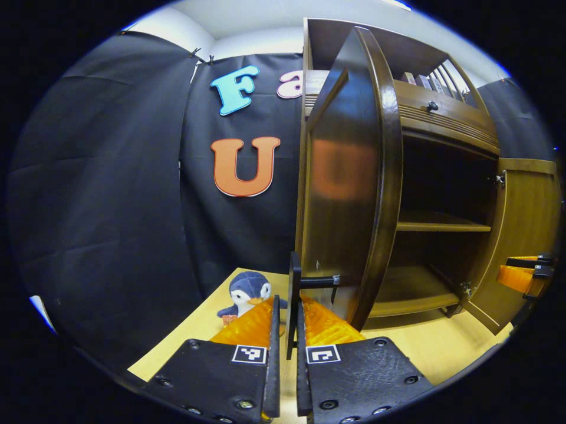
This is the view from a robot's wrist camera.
Tell me whether the point at 237,188 is closer to the camera than the small blue-and-white plush penguin near 247,293.
A: No
B: Yes
Answer:
A: No
Give the depth of the point at 200,214 relative to the camera.
A: 0.398 meters
B: 0.851 meters
Answer:
B: 0.851 meters
Relative to the camera, is the point at 437,242 farther off than the point at 400,143?
A: Yes
B: No
Answer:
A: Yes
From the camera, how far is the point at 334,180?
A: 0.688 meters
B: 0.180 meters
C: 0.352 meters
Answer:
B: 0.180 meters
Give me the range from the camera to the point at 139,185.
A: 0.143 meters
B: 0.539 meters
C: 0.278 meters
Answer:
B: 0.539 meters
Taking depth into account, what's the distance between the point at 160,143 and the point at 334,180?
A: 1.462 meters
B: 2.917 meters
C: 0.732 meters
D: 5.823 meters
Answer:
C: 0.732 meters
